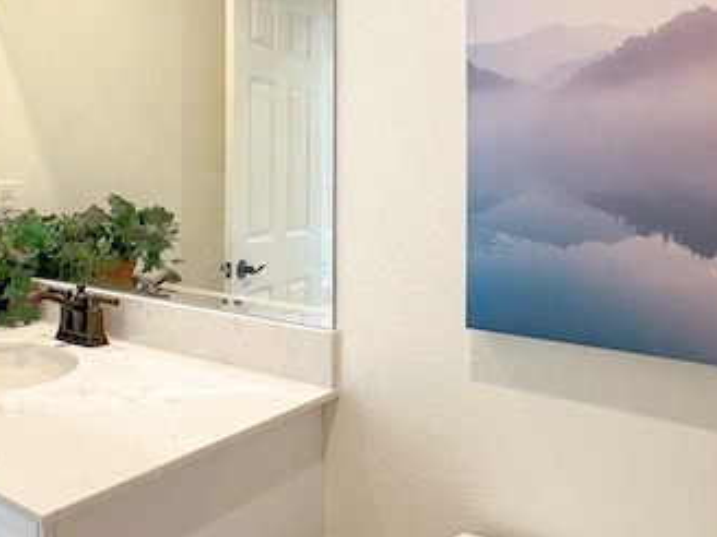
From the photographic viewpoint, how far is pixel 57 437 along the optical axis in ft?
3.55

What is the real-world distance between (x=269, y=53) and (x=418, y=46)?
35 cm

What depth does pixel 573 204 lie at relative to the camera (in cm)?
105

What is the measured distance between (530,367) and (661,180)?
35cm

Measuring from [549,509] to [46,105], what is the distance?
4.87 ft

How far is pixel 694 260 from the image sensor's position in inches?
38.5

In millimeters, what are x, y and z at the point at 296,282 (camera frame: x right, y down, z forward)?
(-123, 22, 1385)

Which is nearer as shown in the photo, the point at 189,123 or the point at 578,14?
the point at 578,14

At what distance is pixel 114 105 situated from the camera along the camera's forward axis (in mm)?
1655

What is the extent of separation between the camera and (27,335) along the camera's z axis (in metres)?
1.65

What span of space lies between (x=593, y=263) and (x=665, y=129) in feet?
0.69

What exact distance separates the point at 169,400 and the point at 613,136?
84 centimetres

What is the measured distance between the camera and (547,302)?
3.58 feet

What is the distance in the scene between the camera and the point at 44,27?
1740 mm

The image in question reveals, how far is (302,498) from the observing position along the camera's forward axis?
135 cm

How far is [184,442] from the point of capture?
109 cm

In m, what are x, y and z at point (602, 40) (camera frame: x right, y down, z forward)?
(0.34, -0.33, 0.99)

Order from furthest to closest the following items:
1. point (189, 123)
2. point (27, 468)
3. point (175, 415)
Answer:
1. point (189, 123)
2. point (175, 415)
3. point (27, 468)

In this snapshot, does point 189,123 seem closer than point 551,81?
No

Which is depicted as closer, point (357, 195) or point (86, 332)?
point (357, 195)

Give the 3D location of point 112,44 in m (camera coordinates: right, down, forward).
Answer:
(-0.60, -0.54, 1.64)

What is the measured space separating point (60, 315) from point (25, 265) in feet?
0.57

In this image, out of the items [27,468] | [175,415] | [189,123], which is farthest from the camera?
[189,123]
